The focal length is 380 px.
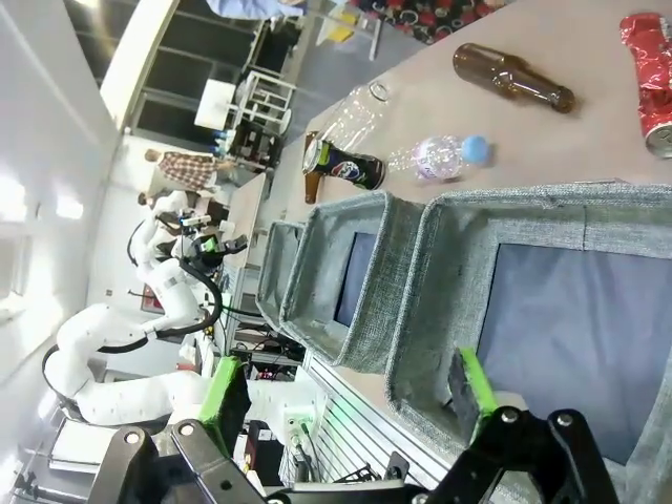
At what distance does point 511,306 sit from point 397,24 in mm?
1013

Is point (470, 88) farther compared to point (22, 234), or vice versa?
point (22, 234)

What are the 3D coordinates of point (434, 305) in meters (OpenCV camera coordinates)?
(0.103, 0.048, 0.390)

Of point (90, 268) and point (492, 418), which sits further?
point (90, 268)

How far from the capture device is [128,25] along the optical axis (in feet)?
14.657

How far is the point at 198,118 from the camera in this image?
15.129ft

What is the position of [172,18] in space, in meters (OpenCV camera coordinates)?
(-2.630, -3.873, 4.856)

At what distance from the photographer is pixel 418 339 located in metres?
0.386

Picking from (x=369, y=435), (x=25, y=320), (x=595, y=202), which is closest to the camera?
(x=595, y=202)

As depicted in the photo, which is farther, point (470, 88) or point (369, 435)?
point (369, 435)

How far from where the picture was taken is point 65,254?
3.711m

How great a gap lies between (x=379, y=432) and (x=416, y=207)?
1.618 ft

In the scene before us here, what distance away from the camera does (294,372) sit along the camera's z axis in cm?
232.0

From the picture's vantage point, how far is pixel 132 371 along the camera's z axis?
452.1 centimetres

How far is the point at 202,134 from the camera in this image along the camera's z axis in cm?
548.6

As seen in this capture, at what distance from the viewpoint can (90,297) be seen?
15.906 feet

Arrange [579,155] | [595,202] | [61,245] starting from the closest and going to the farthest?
[595,202]
[579,155]
[61,245]

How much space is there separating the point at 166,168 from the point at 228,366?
4820 mm

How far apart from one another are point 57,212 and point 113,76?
2664 mm

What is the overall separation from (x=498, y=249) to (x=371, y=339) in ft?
0.560

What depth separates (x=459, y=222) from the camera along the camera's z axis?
382 mm

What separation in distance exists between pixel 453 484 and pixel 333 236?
626mm

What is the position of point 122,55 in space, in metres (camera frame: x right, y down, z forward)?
(-3.250, -3.101, 4.546)
